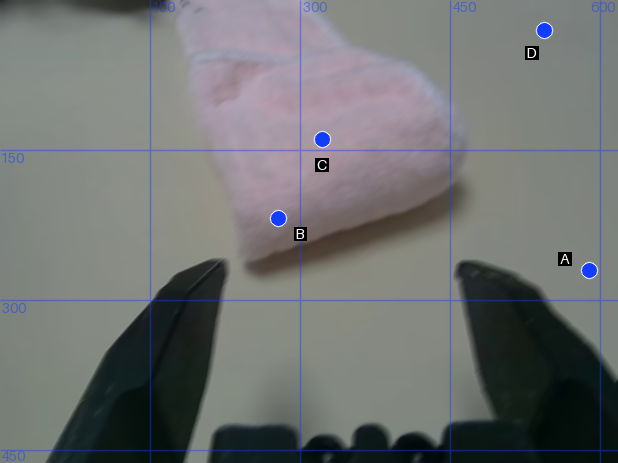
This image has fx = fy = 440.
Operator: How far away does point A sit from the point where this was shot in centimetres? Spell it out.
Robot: twenty-one centimetres
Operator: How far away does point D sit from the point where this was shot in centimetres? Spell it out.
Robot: thirty-nine centimetres
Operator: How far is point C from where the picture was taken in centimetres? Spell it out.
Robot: twenty-one centimetres
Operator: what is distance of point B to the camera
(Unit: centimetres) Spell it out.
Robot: nineteen centimetres
